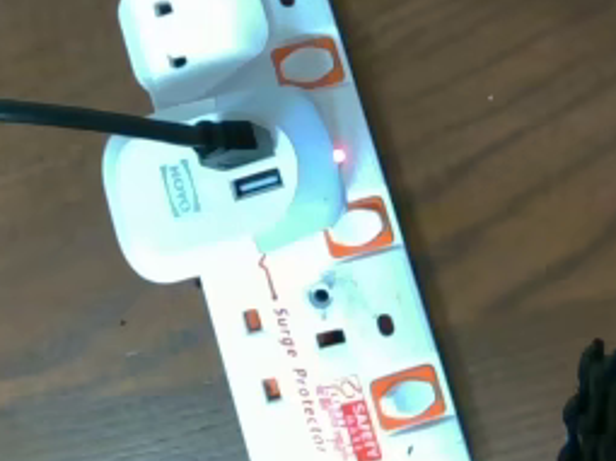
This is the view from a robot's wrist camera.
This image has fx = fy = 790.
Is the white plug at (x=196, y=187) more remote from the camera than the point at (x=37, y=228)? Write 1 for yes and 0 for no. -> 0
How far from the camera would you say the socket strip at (x=327, y=356) is? -> 259 millimeters
Give me the range from the camera to the point at (x=375, y=27). -> 286 millimeters
What's the camera depth reading for the point at (x=134, y=109)? -> 289 millimeters
Find the distance between the point at (x=607, y=259) and the camera. -> 284 millimeters
